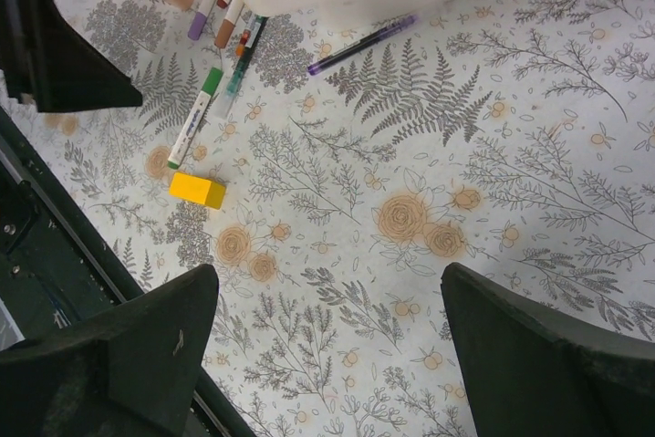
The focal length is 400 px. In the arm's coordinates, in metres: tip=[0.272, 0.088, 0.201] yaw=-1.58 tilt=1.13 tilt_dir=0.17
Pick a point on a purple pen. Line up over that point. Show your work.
Purple pen: pixel (396, 27)
Where the gripper would land: (413, 293)
Gap right in the image ≈ -0.002 m
Gap up in the image ≈ 0.250 m
Image right, in the arm's axes = (cos(yaw), sin(yaw)) = (cos(-1.58), sin(-1.58)) = (-0.009, -1.000)
Image up, in the arm's axes = (-sin(yaw), cos(yaw)) = (1.000, -0.009)
Move = gap right × image right + gap up × image up = -0.002 × (-0.009, -1.000) + 0.250 × (1.000, -0.009) = (0.250, 0.000) m
Target = tip + move = (0.272, 0.088) + (0.250, 0.000) = (0.522, 0.088) m
Length of the move = √(0.250² + 0.000²) = 0.250 m
Lined up before moving (within 0.02 m)? 0.250 ≥ 0.02, so no
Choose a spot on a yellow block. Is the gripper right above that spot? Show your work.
Yellow block: pixel (194, 189)
Where the gripper would land: (413, 293)
Gap right in the image ≈ -0.209 m
Gap up in the image ≈ 0.107 m
Image right, in the arm's axes = (cos(yaw), sin(yaw)) = (cos(-1.58), sin(-1.58)) = (-0.009, -1.000)
Image up, in the arm's axes = (-sin(yaw), cos(yaw)) = (1.000, -0.009)
Move = gap right × image right + gap up × image up = -0.209 × (-0.009, -1.000) + 0.107 × (1.000, -0.009) = (0.109, 0.208) m
Target = tip + move = (0.272, 0.088) + (0.109, 0.208) = (0.381, 0.296) m
Length of the move = √(0.109² + 0.208²) = 0.235 m
Lined up (within 0.02 m)? 0.235 ≥ 0.02, so no
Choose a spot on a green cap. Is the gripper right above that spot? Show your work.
Green cap: pixel (215, 73)
Where the gripper would land: (413, 293)
Gap right in the image ≈ -0.205 m
Gap up in the image ≈ 0.246 m
Image right, in the arm's axes = (cos(yaw), sin(yaw)) = (cos(-1.58), sin(-1.58)) = (-0.009, -1.000)
Image up, in the arm's axes = (-sin(yaw), cos(yaw)) = (1.000, -0.009)
Move = gap right × image right + gap up × image up = -0.205 × (-0.009, -1.000) + 0.246 × (1.000, -0.009) = (0.248, 0.203) m
Target = tip + move = (0.272, 0.088) + (0.248, 0.203) = (0.520, 0.291) m
Length of the move = √(0.248² + 0.203²) = 0.320 m
Lined up (within 0.02 m)? 0.320 ≥ 0.02, so no
